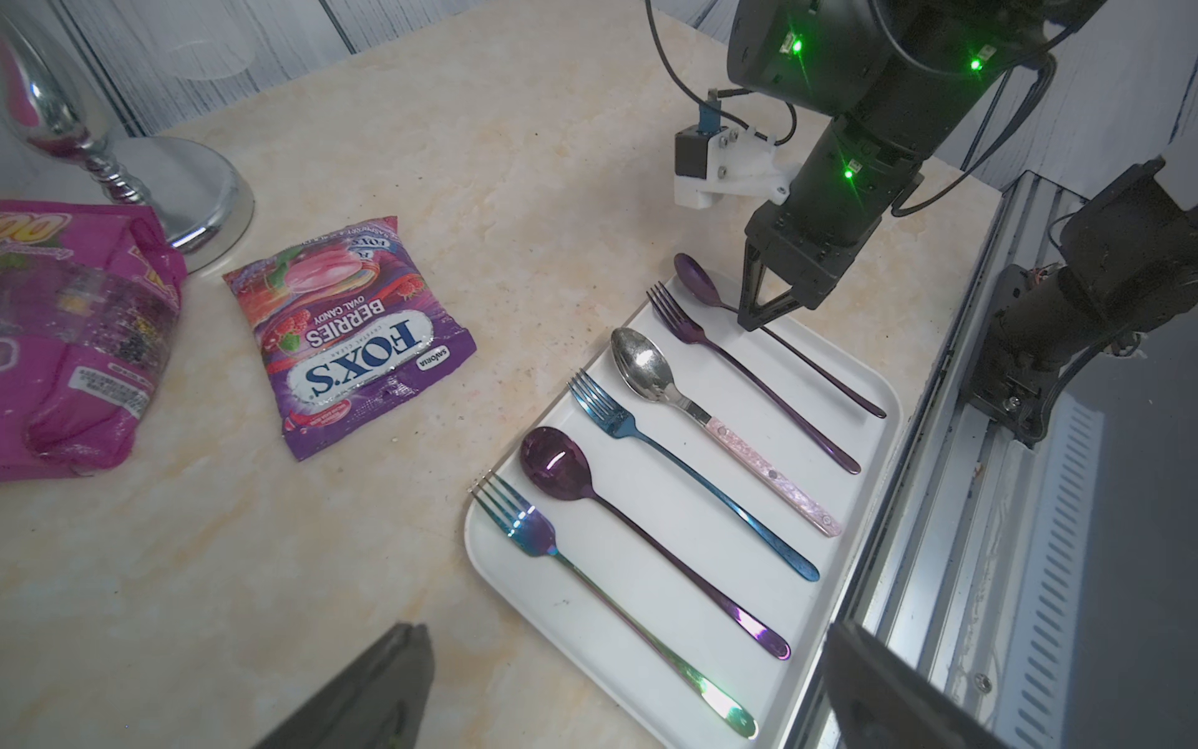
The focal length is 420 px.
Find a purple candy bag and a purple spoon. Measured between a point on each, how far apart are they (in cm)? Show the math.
Purple candy bag: at (359, 339), depth ≈ 28.1 cm
Purple spoon: at (555, 466), depth ≈ 26.3 cm
Difference in the image plane ≈ 15.5 cm
Depth difference = 28.1 − 26.3 = 1.8 cm
Total distance = √(difference in the image plane² + depth difference²) = √(15.5² + 1.8²) = 15.6 cm
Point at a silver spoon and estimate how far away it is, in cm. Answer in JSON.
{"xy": [642, 365], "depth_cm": 31.5}
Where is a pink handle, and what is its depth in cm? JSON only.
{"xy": [808, 508], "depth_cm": 29.1}
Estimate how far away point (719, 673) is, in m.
0.24
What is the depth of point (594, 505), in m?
0.28
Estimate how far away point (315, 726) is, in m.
0.06
